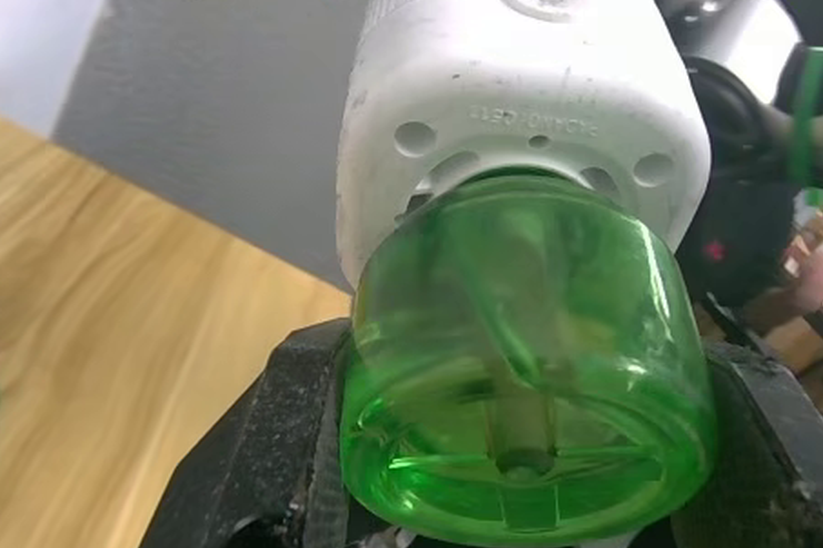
Q1. Is the breadth of the green bottle seen at column 527, row 387 smaller than 0.09 metres?
A1. yes

Q2. So how far away from us is the green bottle seen at column 527, row 387 in this picture?
A2. 0.070 metres.

